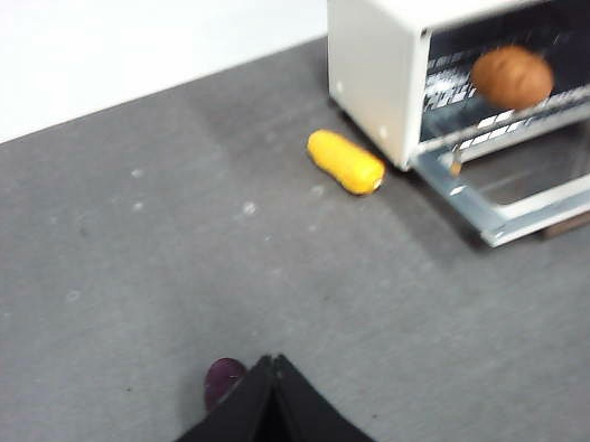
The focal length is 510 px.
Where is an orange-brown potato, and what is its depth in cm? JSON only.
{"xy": [512, 77], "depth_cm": 53.4}
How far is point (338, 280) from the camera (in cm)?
54.4
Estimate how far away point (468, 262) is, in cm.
53.6
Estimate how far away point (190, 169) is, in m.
0.697
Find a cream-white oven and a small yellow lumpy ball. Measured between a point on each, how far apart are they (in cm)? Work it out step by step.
Cream-white oven: at (375, 67), depth ≈ 57.7 cm
Small yellow lumpy ball: at (347, 162), depth ≈ 61.3 cm
Gap in the image plane ≈ 10.3 cm
Depth gap = 61.3 − 57.7 = 3.6 cm
Distance = √(gap in the image plane² + depth gap²) = √(10.3² + 3.6²) = 10.9 cm
